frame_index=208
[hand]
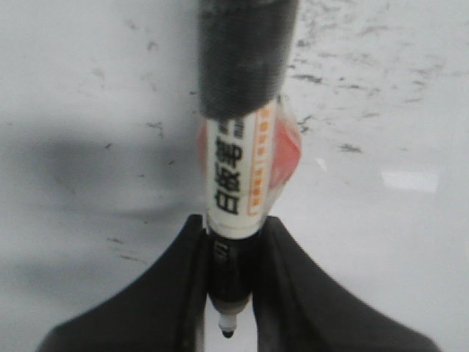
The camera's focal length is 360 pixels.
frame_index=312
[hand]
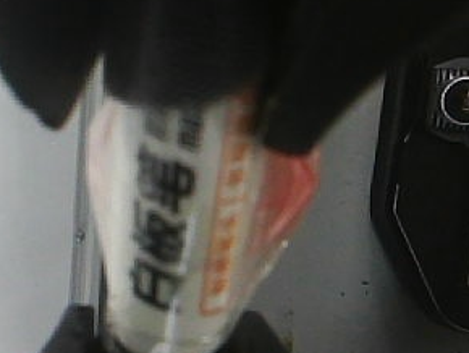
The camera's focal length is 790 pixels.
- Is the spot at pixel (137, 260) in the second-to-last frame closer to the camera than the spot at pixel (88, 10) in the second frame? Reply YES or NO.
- NO.
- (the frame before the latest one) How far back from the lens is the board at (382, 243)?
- About 16 centimetres.
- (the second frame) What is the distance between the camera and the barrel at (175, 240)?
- About 8 centimetres.
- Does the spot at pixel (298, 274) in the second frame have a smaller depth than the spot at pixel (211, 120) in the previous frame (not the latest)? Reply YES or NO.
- NO.
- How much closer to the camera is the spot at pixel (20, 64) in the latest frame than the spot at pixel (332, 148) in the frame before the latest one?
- 6 centimetres.
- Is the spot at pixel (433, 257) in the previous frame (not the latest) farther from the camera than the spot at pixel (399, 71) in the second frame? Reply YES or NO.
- NO.
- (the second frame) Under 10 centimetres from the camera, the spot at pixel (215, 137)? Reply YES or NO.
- YES.
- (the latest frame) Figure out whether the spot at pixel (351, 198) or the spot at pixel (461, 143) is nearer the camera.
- The spot at pixel (461, 143).
